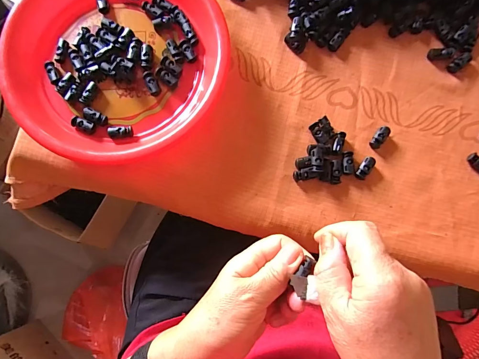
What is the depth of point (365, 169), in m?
0.35
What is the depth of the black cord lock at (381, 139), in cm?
35.7
